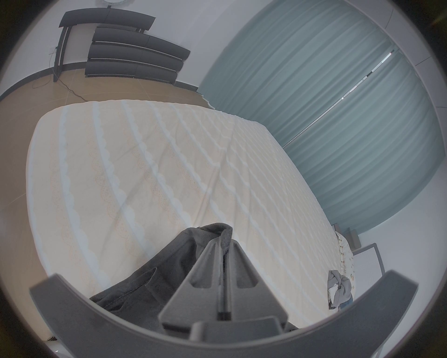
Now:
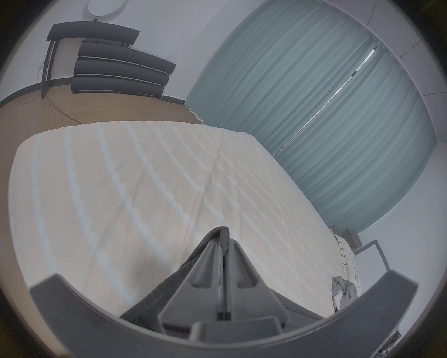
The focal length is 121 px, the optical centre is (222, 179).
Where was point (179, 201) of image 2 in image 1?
[198, 172]
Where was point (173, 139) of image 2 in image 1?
[192, 119]
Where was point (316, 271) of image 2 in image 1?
[315, 259]
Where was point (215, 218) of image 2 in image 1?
[228, 191]
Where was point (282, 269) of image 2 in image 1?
[284, 248]
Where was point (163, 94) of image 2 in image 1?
[177, 79]
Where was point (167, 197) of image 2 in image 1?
[187, 168]
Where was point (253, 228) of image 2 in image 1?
[260, 206]
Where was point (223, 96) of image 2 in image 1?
[236, 85]
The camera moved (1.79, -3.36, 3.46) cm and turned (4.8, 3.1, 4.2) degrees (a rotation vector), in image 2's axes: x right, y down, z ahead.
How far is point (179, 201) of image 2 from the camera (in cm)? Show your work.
Match in image 1: (198, 172)
Lens distortion: small
With the camera's turn undone = (198, 172) rotated by (-4.8, -3.1, -4.2) degrees = (191, 184)
Parallax in y = 184 - 201 = -17 px
Pixels from centre = 184 - 179 = 5 px
Depth = (focal length · move down - pixels from centre · move ahead) / parallax = (121 · (-3.36) - 5 · 3.46) / (-17) = (-406.56 - 17.3) / (-17) = -423.86 / (-17) = 24.9 cm
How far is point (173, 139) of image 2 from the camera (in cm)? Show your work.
Match in image 1: (192, 119)
Lens distortion: small
With the camera's turn undone = (192, 119) rotated by (-4.8, -3.1, -4.2) degrees = (182, 133)
Parallax in x = 182 - 173 = 9 px, too small to triangulate
Depth ≈ 35.3 cm
